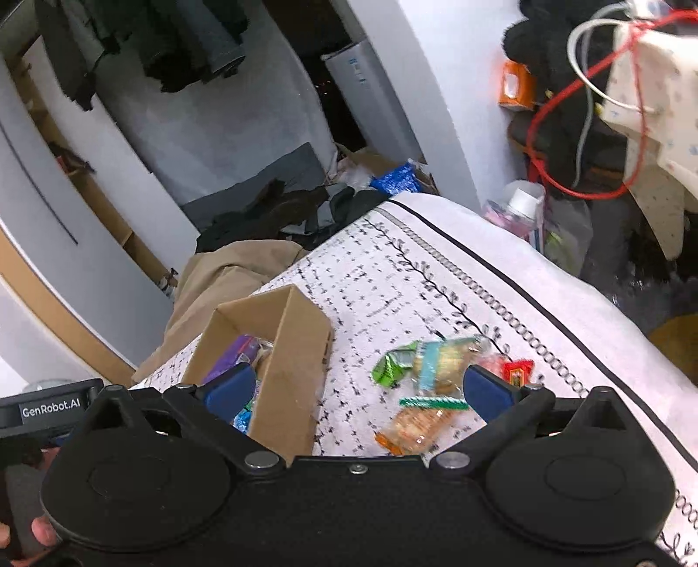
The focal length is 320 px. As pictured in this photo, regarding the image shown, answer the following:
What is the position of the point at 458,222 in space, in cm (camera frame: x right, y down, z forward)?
(14.5, -9.3, 44.1)

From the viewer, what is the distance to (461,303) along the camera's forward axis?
0.353 metres

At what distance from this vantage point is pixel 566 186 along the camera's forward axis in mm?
580

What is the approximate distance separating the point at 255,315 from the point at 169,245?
1.633 metres

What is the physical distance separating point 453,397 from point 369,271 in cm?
25.1

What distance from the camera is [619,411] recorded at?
6.3cm

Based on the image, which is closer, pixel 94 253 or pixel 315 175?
pixel 94 253

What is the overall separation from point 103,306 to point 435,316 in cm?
121.5

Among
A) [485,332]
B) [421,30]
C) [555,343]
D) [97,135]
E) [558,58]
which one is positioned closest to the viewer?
[555,343]

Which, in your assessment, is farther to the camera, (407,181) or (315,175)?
(315,175)

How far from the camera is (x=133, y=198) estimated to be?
1.476m

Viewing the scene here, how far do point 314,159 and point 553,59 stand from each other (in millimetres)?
1608

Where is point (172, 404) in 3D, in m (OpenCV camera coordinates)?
(-0.049, 0.031, 0.073)

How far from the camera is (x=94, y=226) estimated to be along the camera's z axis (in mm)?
1152

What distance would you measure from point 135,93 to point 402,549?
2.077 meters

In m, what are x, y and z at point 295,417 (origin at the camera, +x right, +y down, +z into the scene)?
(-0.059, 0.127, 0.296)

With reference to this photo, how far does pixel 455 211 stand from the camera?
464 millimetres

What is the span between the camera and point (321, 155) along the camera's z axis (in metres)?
1.891

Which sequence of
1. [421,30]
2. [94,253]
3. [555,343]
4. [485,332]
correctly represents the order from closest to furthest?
[555,343], [485,332], [421,30], [94,253]

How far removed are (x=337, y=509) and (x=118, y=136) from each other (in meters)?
1.970

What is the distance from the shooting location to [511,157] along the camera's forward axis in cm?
82.8

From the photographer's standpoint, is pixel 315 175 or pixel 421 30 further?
pixel 315 175

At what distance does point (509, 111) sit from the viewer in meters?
0.745
